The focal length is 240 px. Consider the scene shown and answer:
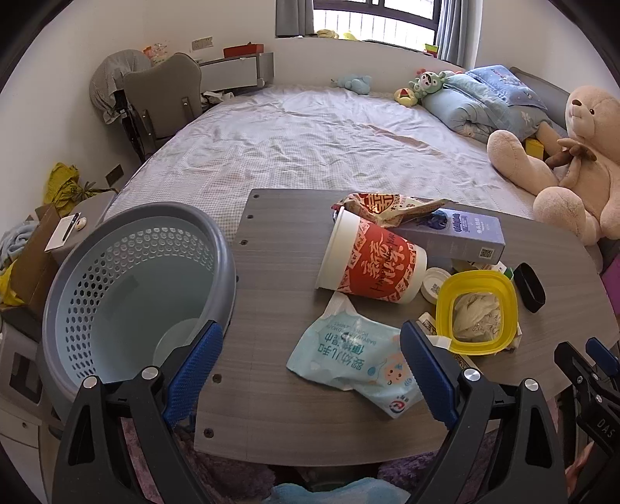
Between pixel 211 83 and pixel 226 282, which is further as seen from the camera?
pixel 211 83

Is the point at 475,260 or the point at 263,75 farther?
the point at 263,75

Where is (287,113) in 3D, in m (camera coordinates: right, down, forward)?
(-0.096, -0.624, 0.837)

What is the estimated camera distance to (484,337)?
0.16 m

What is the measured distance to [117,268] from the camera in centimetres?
27.7

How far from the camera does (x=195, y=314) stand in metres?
0.41

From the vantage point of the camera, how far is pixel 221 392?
157mm

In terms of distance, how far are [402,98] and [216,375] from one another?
158.1 cm

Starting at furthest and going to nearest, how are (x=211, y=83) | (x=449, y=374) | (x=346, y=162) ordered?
(x=211, y=83)
(x=346, y=162)
(x=449, y=374)

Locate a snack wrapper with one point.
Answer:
(388, 207)

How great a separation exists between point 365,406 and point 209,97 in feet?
4.96

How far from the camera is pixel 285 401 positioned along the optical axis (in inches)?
6.17

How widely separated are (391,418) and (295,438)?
0.242 feet

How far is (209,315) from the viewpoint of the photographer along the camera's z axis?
172 millimetres

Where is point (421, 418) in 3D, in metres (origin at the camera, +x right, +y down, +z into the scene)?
(0.087, 0.122, 0.145)

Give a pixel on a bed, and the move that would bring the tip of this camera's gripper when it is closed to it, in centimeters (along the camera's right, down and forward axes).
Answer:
(310,140), offset (-0.1, -40.9, 51.8)

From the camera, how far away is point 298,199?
301mm

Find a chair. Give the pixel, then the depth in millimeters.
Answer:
(163, 97), 824 millimeters

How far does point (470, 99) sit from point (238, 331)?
1.41 m

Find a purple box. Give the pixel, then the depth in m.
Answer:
(461, 233), 0.195 m

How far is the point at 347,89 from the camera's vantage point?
47.63 inches

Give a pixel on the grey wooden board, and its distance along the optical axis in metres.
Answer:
(271, 248), 0.249 metres

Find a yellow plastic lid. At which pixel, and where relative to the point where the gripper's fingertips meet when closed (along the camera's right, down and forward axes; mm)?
[477, 310], offset (145, 5, 38)
